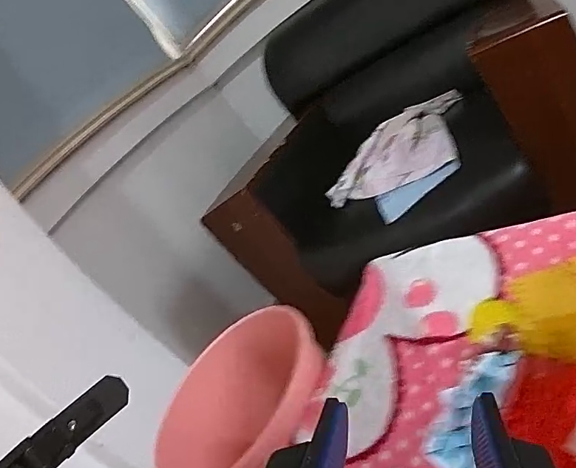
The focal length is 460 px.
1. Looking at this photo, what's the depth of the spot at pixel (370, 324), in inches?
It's about 15.2 inches away.
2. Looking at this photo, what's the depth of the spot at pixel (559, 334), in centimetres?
The spot at pixel (559, 334) sits about 21.3 centimetres away.
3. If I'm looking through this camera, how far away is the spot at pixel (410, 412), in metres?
0.285 metres, roughly.
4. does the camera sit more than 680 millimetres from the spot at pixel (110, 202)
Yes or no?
yes
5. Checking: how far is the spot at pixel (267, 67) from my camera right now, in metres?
Maybe 1.431 metres.
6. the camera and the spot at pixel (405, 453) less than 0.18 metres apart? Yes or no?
no
